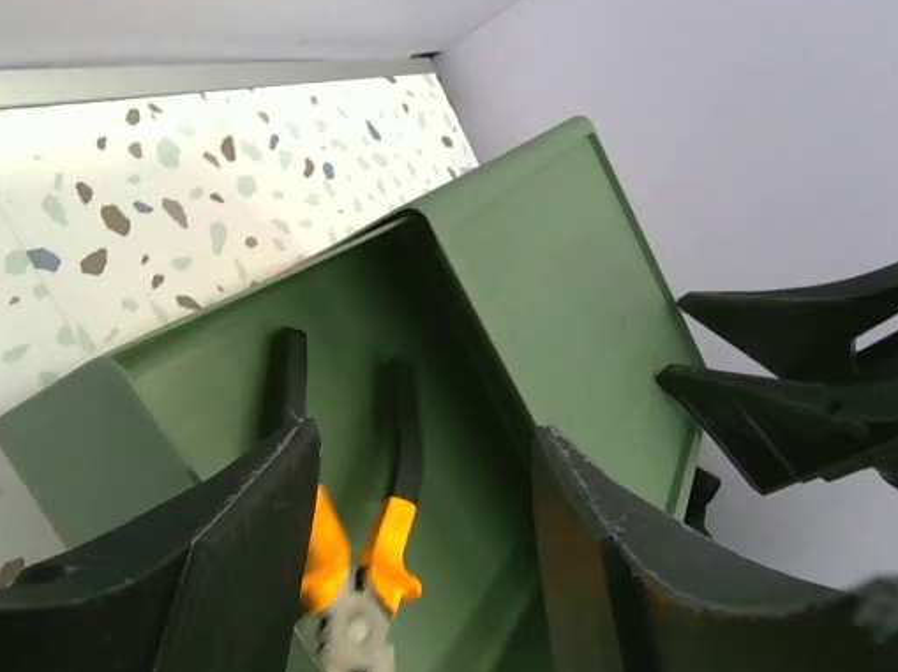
Question: Should the hand be moved left or right to match up with the pliers?
1) left
2) right
Answer: 1) left

Question: What's the range from the camera to the pliers?
1) 38.7 centimeters
2) 21.9 centimeters
Answer: 2) 21.9 centimeters

